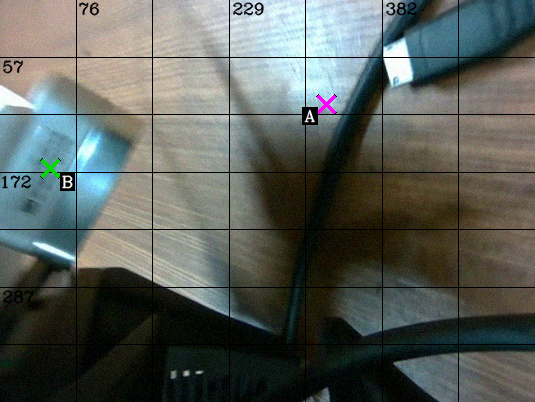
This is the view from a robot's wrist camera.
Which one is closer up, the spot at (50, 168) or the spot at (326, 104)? spot at (50, 168)
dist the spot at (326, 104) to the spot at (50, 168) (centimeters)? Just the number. 8.5
